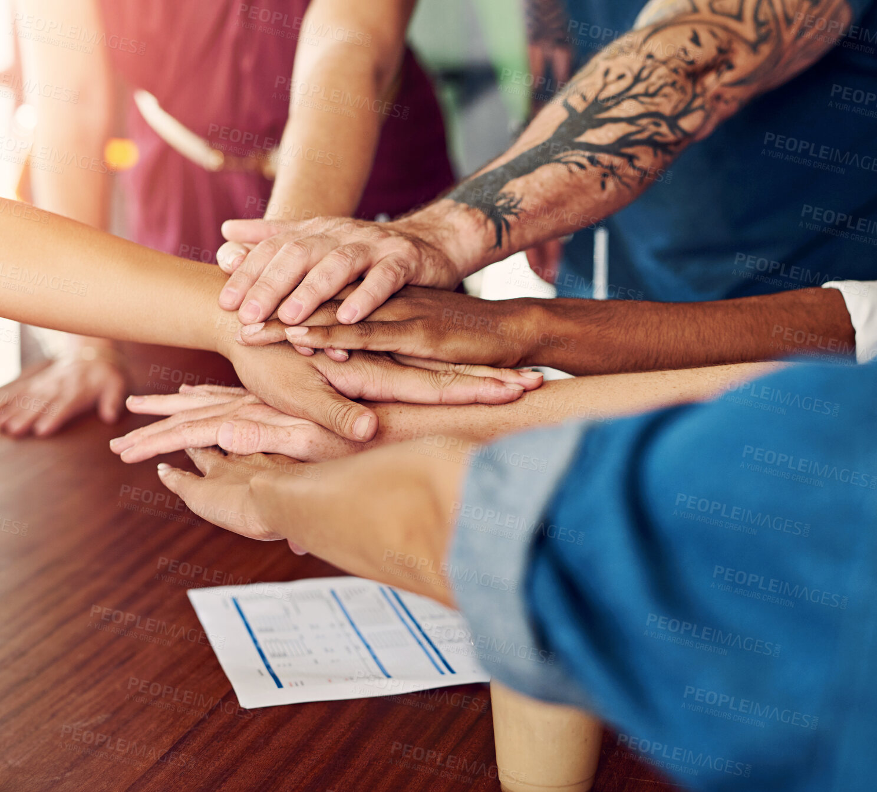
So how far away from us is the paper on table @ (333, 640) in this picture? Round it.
91 cm.
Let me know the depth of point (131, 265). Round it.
98 cm.
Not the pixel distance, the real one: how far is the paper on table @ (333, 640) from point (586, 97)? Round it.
56 cm.
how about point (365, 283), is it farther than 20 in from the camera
Yes.
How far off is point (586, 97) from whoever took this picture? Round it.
114 cm.
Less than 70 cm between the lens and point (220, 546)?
No.
